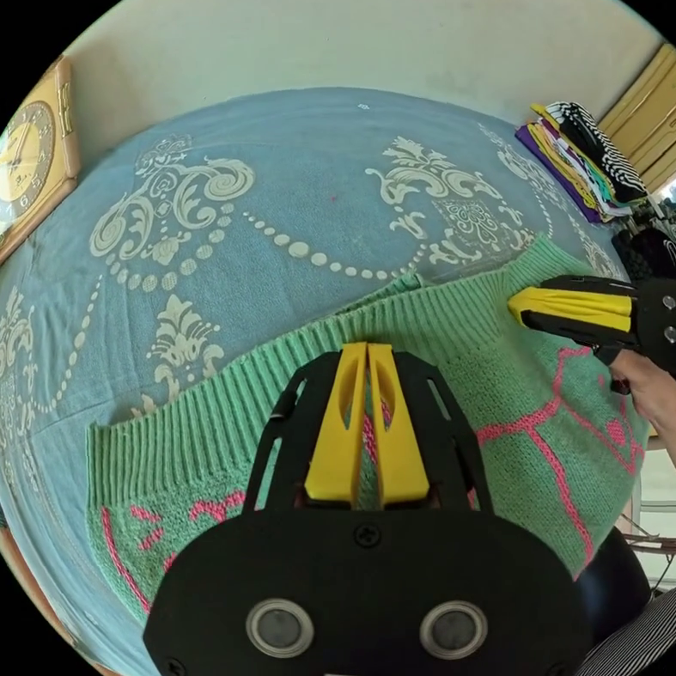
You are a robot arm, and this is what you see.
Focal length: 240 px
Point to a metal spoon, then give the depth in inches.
I can't tell, because I don't see any metal spoon.
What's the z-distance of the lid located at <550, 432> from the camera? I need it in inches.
I can't find the lid in this picture.
